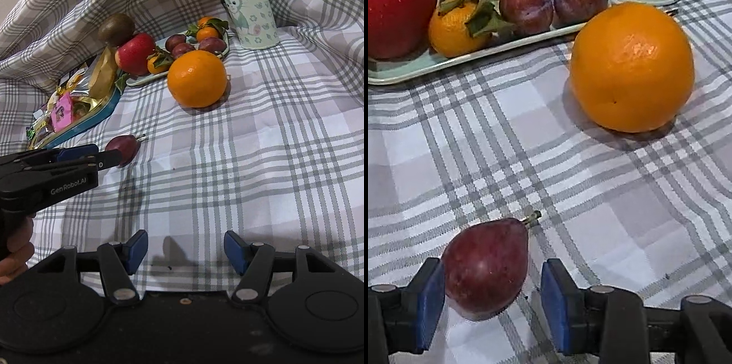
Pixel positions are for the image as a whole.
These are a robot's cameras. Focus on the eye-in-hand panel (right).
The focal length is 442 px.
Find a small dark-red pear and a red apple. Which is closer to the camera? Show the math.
Small dark-red pear: at (485, 274), depth ≈ 17.4 cm
Red apple: at (380, 2), depth ≈ 24.6 cm
Depths: 17.4 < 24.6
Closer: small dark-red pear
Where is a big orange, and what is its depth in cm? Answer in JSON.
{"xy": [633, 66], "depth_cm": 20.3}
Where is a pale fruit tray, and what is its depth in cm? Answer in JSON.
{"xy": [403, 73], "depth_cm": 28.4}
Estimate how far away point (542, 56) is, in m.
0.285
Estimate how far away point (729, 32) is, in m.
0.293
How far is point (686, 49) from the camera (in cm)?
21.1
